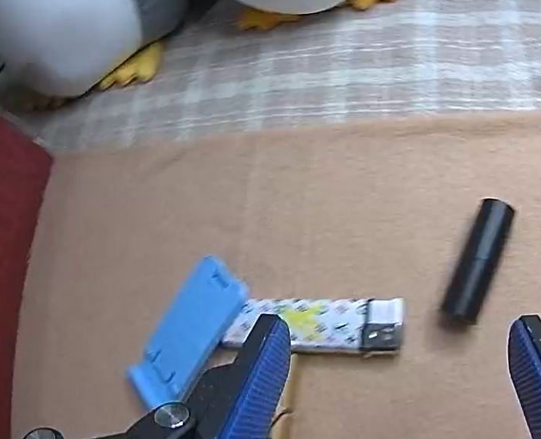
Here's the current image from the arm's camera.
Range to pixel <149, 94>?
[A] 7.0 in
[B] 3.9 in
[C] 12.4 in
Answer:
[C] 12.4 in
Pixel <445, 230> closer than pixel <261, 365>?
[A] No
[B] Yes
Answer:
[A] No
Which lies at a shorter distance from the camera: pixel <222, 384> or pixel <422, 89>?
[A] pixel <422, 89>
[B] pixel <222, 384>
Answer:
[B] pixel <222, 384>
